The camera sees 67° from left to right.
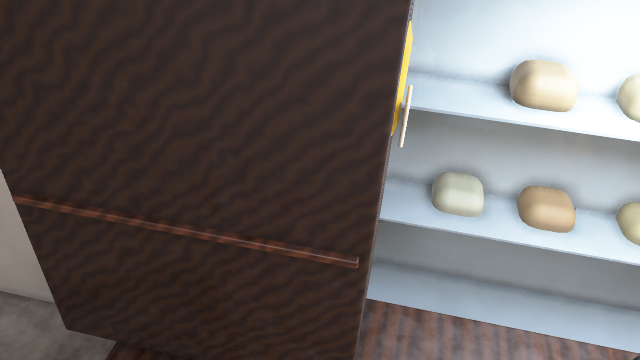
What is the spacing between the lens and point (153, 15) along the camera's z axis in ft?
2.335

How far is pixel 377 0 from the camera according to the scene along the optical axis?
0.632 m

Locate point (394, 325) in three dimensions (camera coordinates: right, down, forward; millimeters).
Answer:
(210, 409, 1349)

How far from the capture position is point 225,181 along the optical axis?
864mm

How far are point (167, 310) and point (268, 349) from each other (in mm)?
255

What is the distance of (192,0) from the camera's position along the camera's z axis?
2.250 feet

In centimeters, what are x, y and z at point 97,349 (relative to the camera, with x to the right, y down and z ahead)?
(-106.9, 81.4, 230.4)

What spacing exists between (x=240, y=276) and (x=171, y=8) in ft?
1.793

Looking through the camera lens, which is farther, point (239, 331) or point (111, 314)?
point (111, 314)

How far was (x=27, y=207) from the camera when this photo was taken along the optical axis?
102.4cm

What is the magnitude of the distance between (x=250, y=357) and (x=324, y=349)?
20.2cm

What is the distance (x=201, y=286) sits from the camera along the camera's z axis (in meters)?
1.049

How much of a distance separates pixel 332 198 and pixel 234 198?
186 millimetres

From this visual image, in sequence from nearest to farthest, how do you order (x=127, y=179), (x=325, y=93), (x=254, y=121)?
(x=325, y=93), (x=254, y=121), (x=127, y=179)

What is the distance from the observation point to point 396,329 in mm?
1339

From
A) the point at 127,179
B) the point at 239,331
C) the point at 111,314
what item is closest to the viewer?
the point at 127,179

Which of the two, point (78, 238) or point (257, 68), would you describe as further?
point (78, 238)

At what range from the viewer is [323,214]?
2.818 ft

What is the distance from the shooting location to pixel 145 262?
1044 millimetres

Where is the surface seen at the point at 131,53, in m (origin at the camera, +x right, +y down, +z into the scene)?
(-0.297, -0.199, 0.756)

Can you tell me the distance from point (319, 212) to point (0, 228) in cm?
205.0

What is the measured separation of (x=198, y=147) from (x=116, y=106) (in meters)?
0.154

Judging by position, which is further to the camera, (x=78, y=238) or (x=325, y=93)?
(x=78, y=238)
